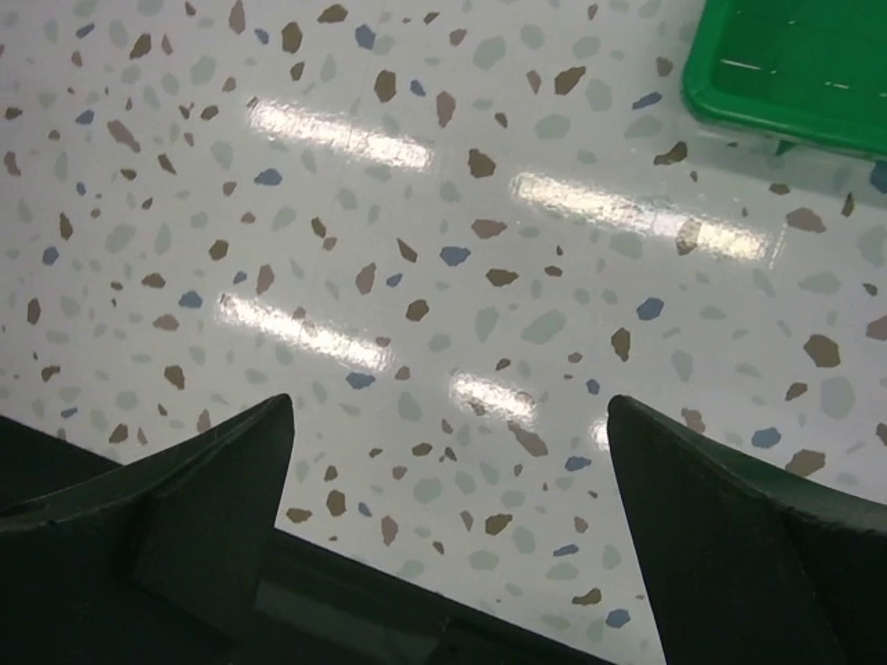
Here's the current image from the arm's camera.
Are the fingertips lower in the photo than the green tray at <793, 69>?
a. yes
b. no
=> a. yes
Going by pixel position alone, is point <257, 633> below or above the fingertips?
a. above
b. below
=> b. below
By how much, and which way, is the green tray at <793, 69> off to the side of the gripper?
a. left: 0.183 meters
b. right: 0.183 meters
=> b. right: 0.183 meters
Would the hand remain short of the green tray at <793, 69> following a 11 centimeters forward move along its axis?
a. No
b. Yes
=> b. Yes
